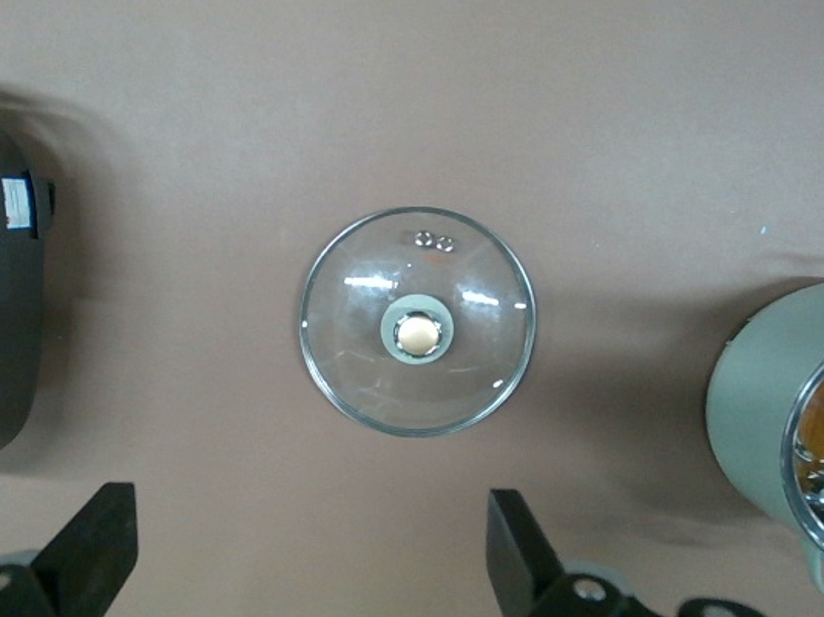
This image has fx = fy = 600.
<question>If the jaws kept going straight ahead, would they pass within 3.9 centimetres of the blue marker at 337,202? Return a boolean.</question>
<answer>not in the image</answer>
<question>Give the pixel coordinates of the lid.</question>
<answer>418,321</answer>
